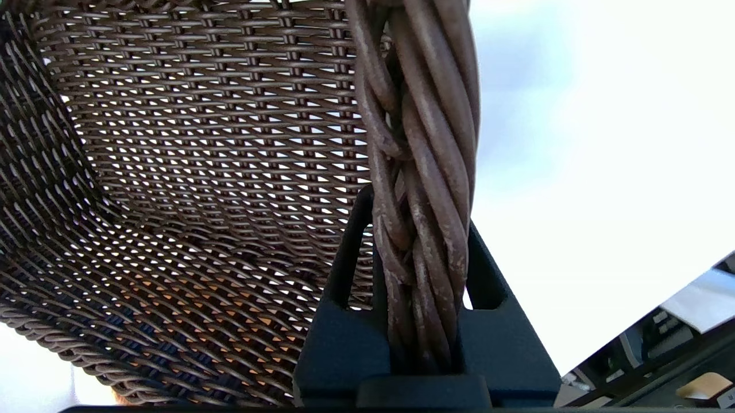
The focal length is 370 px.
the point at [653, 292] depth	26.7 cm.
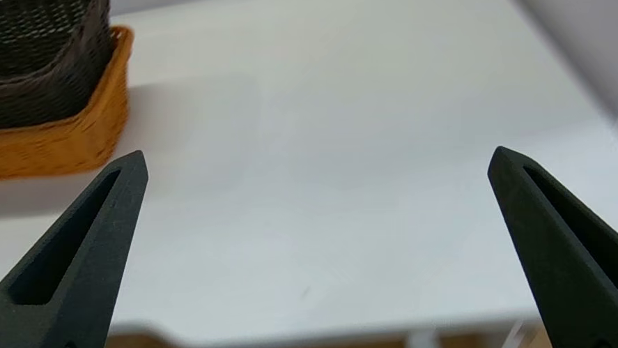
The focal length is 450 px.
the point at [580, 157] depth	40.7 cm.
